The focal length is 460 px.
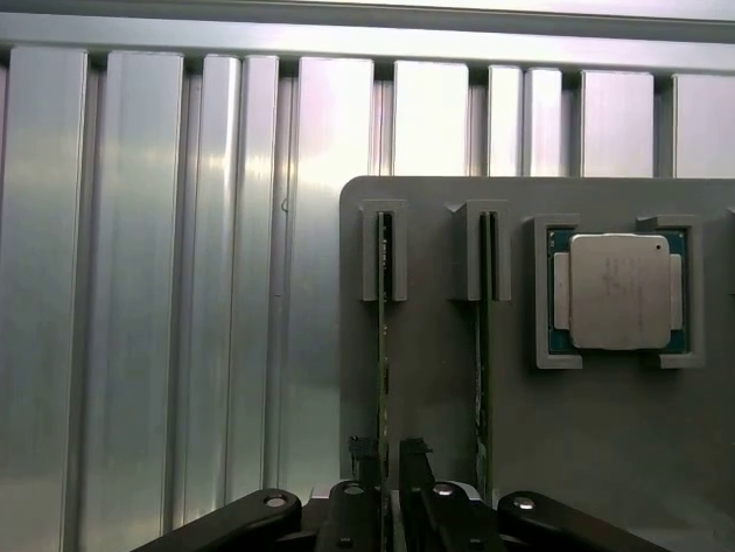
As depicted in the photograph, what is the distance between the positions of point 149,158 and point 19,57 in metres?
0.068

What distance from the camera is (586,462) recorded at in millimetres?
180

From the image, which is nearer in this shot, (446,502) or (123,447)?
(446,502)

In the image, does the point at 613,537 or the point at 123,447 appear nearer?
the point at 613,537

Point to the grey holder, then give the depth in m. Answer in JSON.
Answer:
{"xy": [432, 379], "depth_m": 0.179}

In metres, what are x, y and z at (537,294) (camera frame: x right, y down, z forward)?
(0.064, 0.007, 0.172)

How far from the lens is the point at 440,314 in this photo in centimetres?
18.1

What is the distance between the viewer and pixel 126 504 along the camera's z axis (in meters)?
0.182

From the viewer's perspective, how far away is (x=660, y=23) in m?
0.198

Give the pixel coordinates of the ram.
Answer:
(383, 357)

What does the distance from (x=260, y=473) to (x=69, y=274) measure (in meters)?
0.112

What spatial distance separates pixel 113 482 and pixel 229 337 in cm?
7.5

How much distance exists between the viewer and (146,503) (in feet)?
0.599

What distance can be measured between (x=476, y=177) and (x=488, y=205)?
0.096 ft

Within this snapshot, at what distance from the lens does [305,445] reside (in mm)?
183

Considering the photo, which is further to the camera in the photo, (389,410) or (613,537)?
(389,410)

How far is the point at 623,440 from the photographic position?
18.0 cm

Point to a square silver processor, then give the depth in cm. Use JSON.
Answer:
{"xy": [618, 291], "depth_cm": 16.9}

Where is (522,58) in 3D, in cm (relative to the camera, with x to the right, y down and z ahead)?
(6.6, -9.2, 19.5)

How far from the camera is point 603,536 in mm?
84
